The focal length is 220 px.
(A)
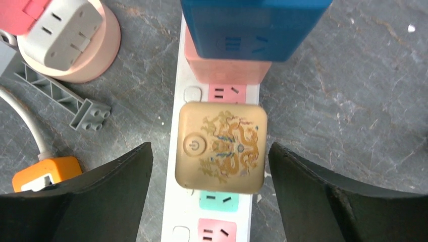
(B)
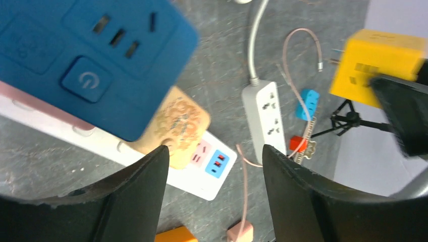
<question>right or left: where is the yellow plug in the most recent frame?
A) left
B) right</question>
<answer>B)</answer>
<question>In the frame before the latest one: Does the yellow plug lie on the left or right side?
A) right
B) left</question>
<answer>B)</answer>
